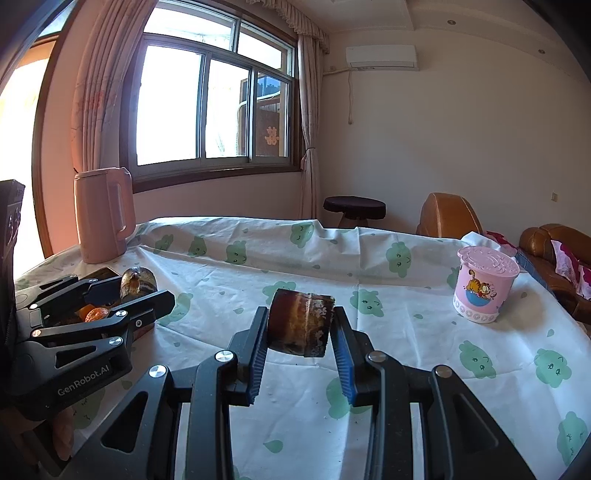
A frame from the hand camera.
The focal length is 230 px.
Can you tell how far pixel 296,213 is from the camera?
2.41 meters.
Which is at a greater distance from the camera, pixel 321,98 or pixel 213,319?
Pixel 321,98.
how far away is pixel 127,134 from the camera in this shot
0.83 meters.
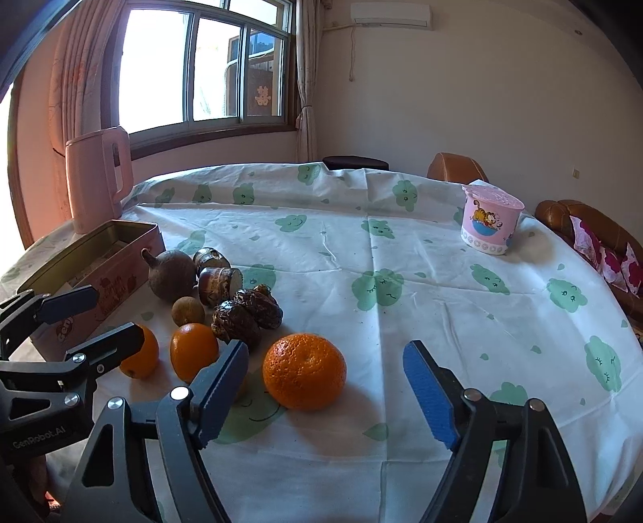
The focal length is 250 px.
Can you tell how far pixel 319,406 is from the camera?
0.12 meters.
Which is at a greater distance from the camera, pixel 251,414 or pixel 144,268?
Pixel 144,268.
how far away is pixel 445,266 from the camera in this shot
0.27 meters.
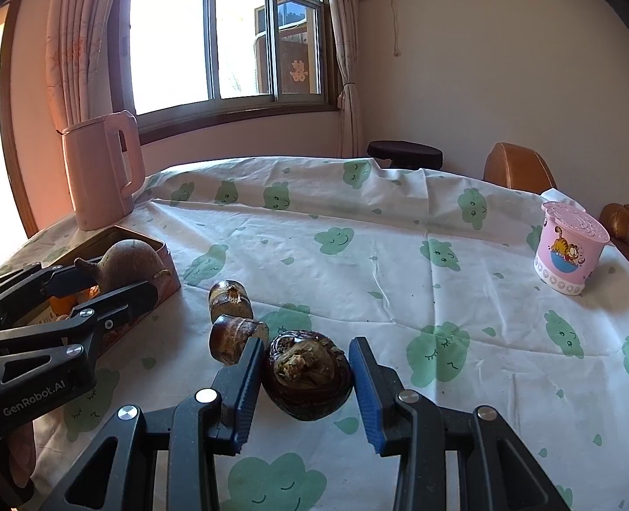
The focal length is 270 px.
Can you tell how far pixel 475,219 is from the camera?
0.32 meters.
Which is at a greater distance from the camera, pixel 98,115 or pixel 199,366?
Pixel 98,115.
how far away is pixel 281,234 from the camera in this shot
0.33 meters.
